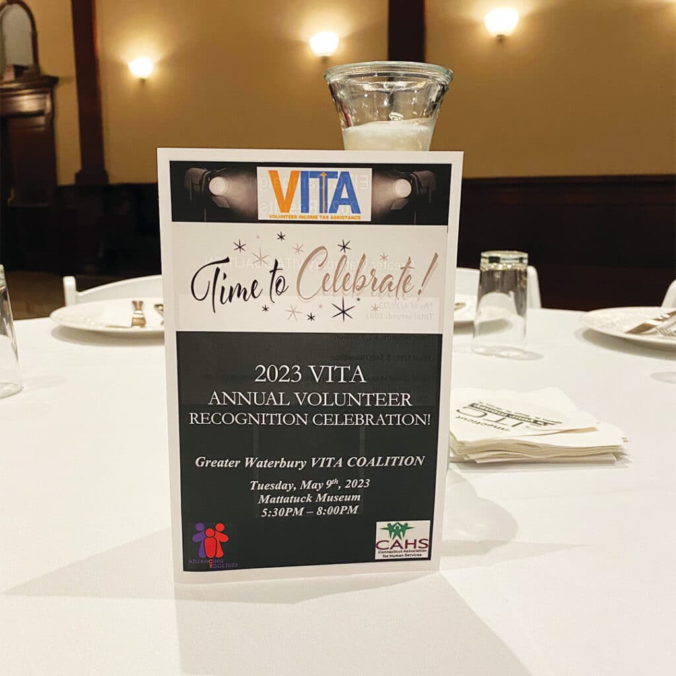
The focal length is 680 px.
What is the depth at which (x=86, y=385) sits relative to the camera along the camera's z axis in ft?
2.58

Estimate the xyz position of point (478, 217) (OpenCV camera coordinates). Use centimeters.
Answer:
(96, -83, 467)

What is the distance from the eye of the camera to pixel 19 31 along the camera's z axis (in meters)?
6.18

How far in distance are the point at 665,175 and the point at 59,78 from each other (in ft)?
16.1

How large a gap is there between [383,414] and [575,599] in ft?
0.47

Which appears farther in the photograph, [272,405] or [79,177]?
[79,177]

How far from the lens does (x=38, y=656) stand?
1.04 feet

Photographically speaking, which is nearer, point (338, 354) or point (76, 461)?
point (338, 354)

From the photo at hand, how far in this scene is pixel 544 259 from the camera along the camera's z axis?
180 inches

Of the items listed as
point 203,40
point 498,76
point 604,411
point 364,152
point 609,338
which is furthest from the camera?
point 203,40

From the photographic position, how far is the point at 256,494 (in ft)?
1.23

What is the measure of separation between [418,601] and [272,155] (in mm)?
243

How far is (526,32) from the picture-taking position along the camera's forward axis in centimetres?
434

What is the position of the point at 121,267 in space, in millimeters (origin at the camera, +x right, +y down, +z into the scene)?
(-1886, -613, 5934)

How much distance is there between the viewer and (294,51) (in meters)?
5.11

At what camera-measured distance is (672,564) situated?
1.33 feet

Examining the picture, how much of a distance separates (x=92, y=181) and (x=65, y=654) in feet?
19.8

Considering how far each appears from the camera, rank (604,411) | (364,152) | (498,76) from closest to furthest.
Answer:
(364,152) < (604,411) < (498,76)

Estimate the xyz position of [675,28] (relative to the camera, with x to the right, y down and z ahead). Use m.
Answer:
(1.99, -1.83, 4.02)

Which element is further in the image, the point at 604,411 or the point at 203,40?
the point at 203,40

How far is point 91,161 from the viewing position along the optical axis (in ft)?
19.1

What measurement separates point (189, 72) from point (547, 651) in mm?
5795

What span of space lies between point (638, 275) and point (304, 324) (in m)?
4.42
